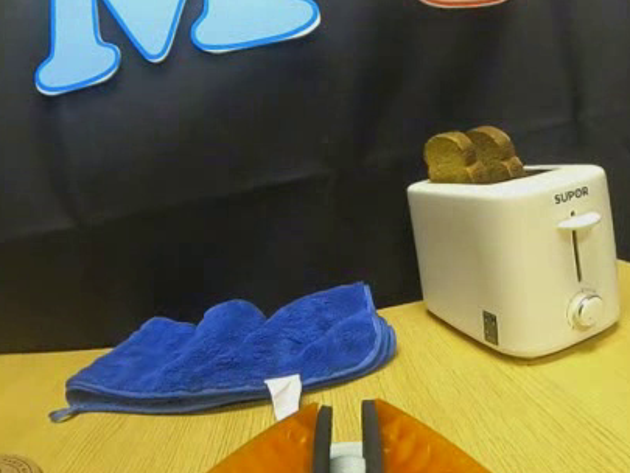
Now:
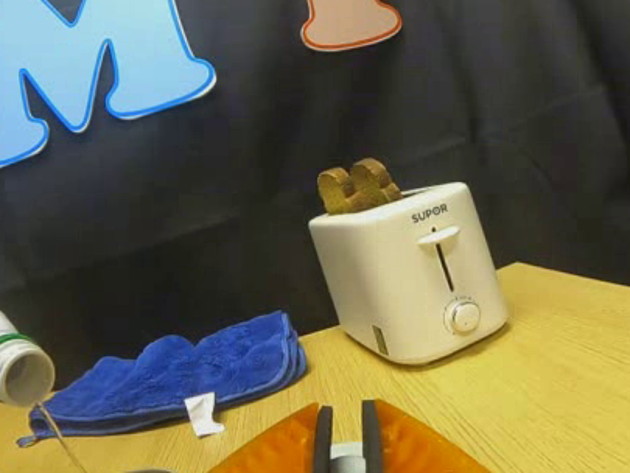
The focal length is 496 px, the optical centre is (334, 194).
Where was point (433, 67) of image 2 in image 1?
[542, 40]
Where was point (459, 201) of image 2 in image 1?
[598, 185]
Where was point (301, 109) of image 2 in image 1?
[403, 65]
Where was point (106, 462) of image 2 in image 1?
[164, 450]
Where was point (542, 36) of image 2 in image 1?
out of view
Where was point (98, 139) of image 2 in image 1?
[177, 71]
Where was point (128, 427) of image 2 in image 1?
[190, 407]
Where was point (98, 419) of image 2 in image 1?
[155, 396]
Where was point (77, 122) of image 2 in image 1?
[154, 50]
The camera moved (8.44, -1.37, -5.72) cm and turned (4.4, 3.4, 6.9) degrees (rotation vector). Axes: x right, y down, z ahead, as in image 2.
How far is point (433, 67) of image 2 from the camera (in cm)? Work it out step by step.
Same point in image 1: (542, 40)
Lens distortion: too large to triangulate
Depth ≈ 77.3 cm
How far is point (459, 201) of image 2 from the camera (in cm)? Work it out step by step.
Same point in image 1: (598, 185)
Lens distortion: too large to triangulate
Depth ≈ 44.5 cm
